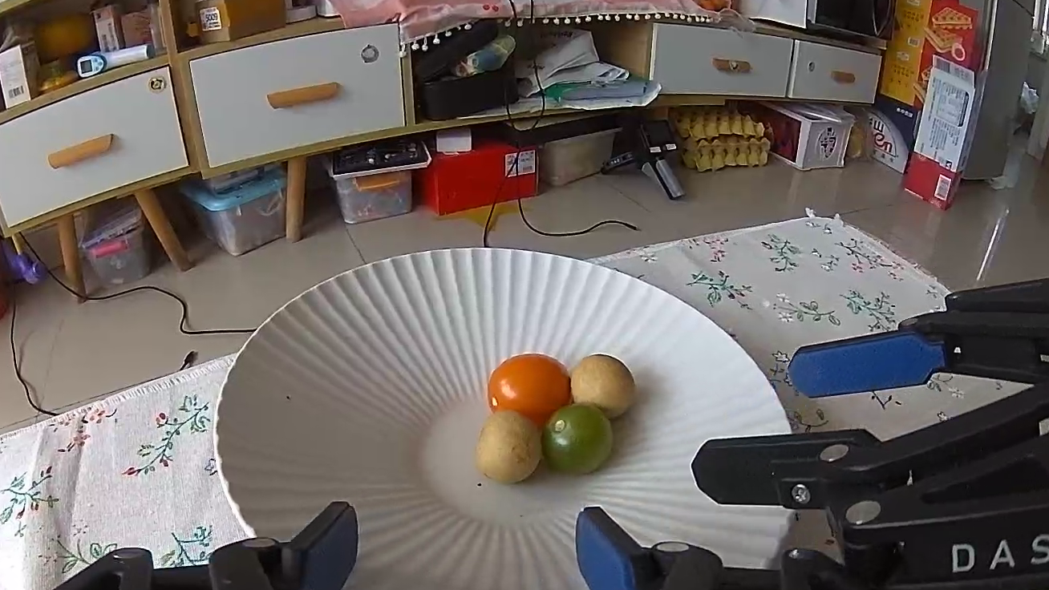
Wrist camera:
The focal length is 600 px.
If this photo were mirrored side-to-side, on which side of centre would the white ribbed plate near [353, 398] be: right or left?
right
Moving sideways, through which edge could the white ribbed plate near [353, 398] leave the frame only after the longer trip: left or right?
right
